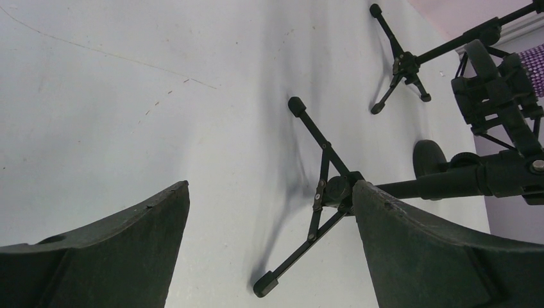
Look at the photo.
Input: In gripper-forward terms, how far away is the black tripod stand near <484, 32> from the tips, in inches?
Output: The black tripod stand near <484, 32> lies ahead of the gripper tips, along the gripper axis, by 10.9 inches.
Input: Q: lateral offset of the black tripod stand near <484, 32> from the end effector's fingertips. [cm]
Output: The side-to-side move that centers the gripper on the black tripod stand near <484, 32> is 28.3 centimetres right.
